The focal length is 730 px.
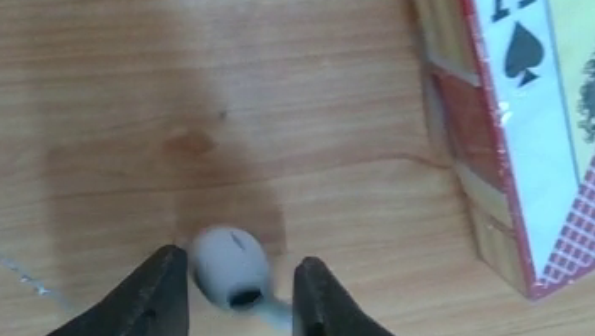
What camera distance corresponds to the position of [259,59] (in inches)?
5.62

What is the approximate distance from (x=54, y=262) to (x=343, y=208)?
0.063 m

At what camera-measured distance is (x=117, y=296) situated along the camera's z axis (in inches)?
4.58

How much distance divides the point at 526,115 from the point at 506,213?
2.3cm

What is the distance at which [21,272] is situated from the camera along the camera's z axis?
0.468ft

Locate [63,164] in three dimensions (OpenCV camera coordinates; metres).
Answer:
(-0.045, -0.001, 0.137)

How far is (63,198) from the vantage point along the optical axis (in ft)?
0.459

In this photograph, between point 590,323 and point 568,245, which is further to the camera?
point 590,323

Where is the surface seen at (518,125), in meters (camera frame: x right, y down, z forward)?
(0.043, -0.008, 0.144)

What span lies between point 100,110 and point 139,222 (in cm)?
2.5

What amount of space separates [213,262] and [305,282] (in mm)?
31

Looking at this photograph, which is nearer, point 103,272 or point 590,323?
point 103,272

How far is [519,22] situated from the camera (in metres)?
0.135

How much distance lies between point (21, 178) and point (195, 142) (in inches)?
1.34

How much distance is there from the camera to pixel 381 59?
0.152 m

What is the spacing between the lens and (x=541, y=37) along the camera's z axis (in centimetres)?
13.8

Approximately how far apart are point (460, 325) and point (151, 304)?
0.341 ft

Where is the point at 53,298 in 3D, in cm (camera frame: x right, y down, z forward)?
(-5.1, 2.7, 14.7)

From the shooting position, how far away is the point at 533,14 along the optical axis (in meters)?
0.135

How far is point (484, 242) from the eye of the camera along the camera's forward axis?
0.173 metres
